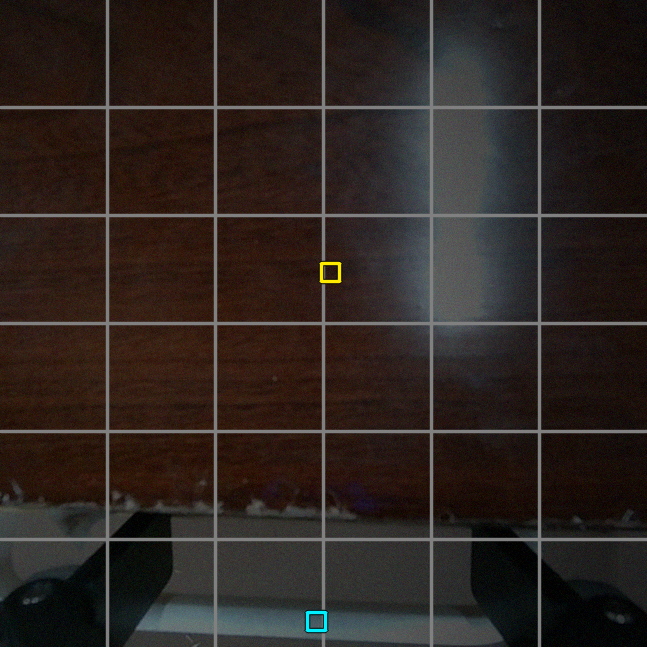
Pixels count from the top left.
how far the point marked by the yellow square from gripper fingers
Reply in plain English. The gap from the gripper tips to the point marked by the yellow square is around 9.0 cm.
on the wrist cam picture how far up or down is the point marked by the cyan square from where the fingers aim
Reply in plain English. Aligning the fingers with the point marked by the cyan square, as seen in the wrist camera, takes a vertical move of 2.4 cm down.
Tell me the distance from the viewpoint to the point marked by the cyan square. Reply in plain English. The point marked by the cyan square sits 15.6 cm from the camera.
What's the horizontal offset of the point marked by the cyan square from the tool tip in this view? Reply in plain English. The lateral shift required before the jaws line up with the point marked by the cyan square is 0.3 cm left.
